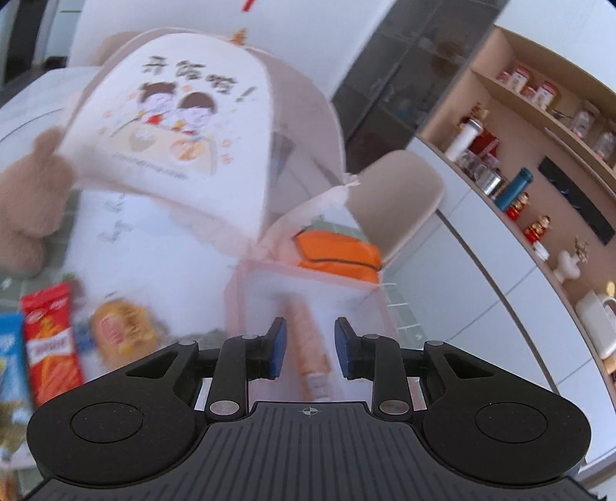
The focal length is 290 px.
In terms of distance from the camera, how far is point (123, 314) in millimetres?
220

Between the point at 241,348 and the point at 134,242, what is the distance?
0.309 m

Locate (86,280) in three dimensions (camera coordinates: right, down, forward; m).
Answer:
(-0.247, 0.029, 0.249)

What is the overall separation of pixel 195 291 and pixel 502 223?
107.6 centimetres

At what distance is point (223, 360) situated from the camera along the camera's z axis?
3.20 inches

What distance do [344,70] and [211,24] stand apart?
97.3 cm

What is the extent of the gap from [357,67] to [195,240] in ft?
6.050

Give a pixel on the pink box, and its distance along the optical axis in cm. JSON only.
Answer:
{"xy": [235, 293], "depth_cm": 30.3}

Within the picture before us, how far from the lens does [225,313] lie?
12.67 inches

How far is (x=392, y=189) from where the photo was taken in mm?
1226

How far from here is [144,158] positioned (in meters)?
0.340

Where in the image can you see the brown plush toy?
(27, 200)

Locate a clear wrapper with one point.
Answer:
[308, 347]

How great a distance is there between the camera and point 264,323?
0.335 m

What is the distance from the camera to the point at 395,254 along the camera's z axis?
3.884 ft

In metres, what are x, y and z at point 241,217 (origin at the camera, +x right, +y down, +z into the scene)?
(-0.094, -0.053, 0.398)

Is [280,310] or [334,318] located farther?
[334,318]

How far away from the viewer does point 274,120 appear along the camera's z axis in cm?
39.3

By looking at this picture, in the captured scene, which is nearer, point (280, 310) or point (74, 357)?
point (74, 357)

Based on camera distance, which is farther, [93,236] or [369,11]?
[369,11]
